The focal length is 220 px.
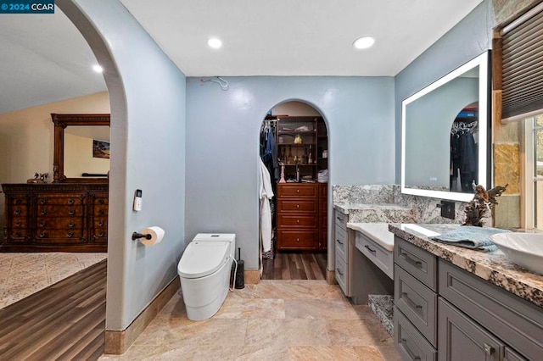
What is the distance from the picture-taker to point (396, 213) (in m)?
2.12

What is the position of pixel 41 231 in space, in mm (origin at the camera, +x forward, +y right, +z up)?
(3465, -3639, -811)

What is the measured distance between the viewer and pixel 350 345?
1.60m

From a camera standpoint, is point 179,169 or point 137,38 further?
point 179,169

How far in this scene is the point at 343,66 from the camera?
91.9 inches

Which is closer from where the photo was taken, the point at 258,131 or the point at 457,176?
the point at 457,176

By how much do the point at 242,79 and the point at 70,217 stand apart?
11.4ft

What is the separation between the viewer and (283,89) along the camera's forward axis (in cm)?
256

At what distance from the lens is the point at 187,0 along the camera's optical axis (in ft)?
4.80

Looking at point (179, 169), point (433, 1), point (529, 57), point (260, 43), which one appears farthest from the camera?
point (179, 169)

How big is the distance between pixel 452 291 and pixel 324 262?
7.94ft

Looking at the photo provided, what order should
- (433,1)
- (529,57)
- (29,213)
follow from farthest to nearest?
(29,213)
(433,1)
(529,57)

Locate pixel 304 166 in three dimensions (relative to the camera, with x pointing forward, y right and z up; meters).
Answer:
(4.08, 0.61, 0.26)

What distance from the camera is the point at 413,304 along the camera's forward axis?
1197 mm

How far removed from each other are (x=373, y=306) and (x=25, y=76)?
172 inches

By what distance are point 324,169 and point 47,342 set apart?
3723 millimetres

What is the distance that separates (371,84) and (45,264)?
4.81 meters

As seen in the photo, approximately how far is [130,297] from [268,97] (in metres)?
2.29

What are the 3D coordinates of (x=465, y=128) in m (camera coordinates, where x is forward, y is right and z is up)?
(1.56, 1.38, 0.37)

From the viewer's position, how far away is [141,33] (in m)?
1.71

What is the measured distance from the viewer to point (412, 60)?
7.22 ft

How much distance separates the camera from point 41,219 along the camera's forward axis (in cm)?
347

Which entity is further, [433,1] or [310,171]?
[310,171]
